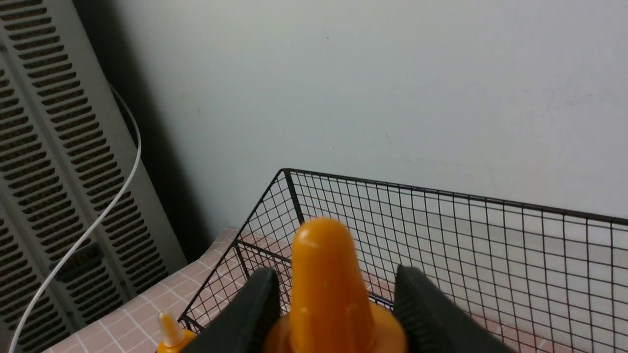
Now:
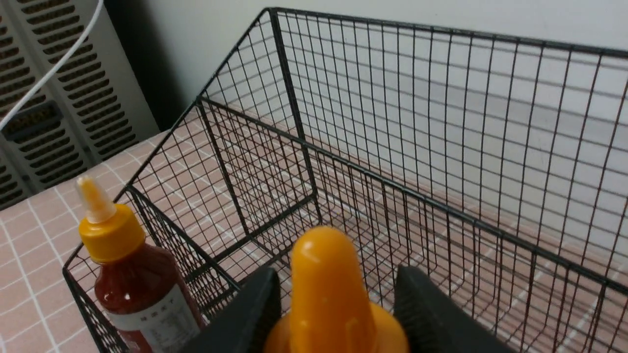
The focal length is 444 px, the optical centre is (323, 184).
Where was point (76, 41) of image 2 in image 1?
[119, 191]
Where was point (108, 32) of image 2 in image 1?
[144, 180]
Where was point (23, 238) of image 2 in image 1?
out of view
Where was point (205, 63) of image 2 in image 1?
[228, 199]
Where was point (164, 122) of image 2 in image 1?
[189, 250]
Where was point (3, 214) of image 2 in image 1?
[55, 349]
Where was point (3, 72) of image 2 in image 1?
[57, 223]
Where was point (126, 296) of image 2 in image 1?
out of view
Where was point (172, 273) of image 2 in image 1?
out of view
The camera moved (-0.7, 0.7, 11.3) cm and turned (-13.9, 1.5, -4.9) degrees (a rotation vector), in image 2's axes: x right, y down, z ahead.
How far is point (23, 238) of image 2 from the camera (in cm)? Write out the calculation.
In image 1: out of view, so can't triangulate
Estimated depth ≈ 60.5 cm
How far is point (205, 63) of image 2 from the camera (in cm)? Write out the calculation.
In image 1: (228, 199)
Lens distortion: small
With the camera's turn undone = (228, 199) rotated by (13.9, -1.5, 4.9) degrees = (217, 81)
Parallax in y = 81 - 63 = 18 px
Pixels from centre = 81 - 184 = -103 px
Depth = (focal length × move down - pixels from centre × move ahead) / parallax = (444 × 0.7 - (-103) × 11.3) / 18 = (310.8 - (-1163.9)) / 18 = 1474.7 / 18 = 81.9 cm
